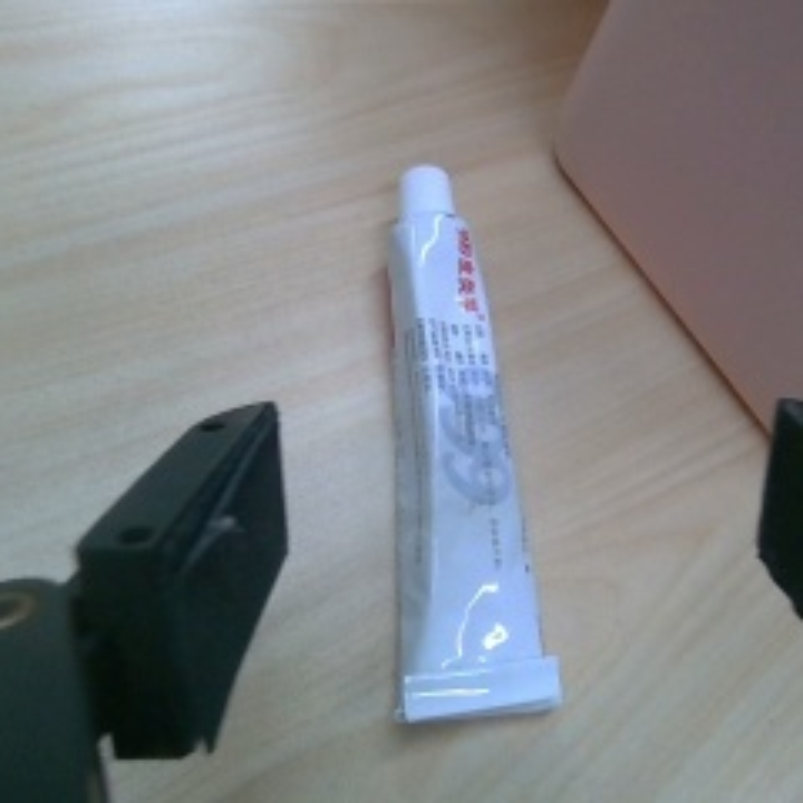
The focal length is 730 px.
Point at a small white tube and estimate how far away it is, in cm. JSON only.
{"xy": [476, 667], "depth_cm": 13.9}
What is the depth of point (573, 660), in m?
0.16
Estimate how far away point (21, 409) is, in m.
0.14
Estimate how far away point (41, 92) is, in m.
0.18
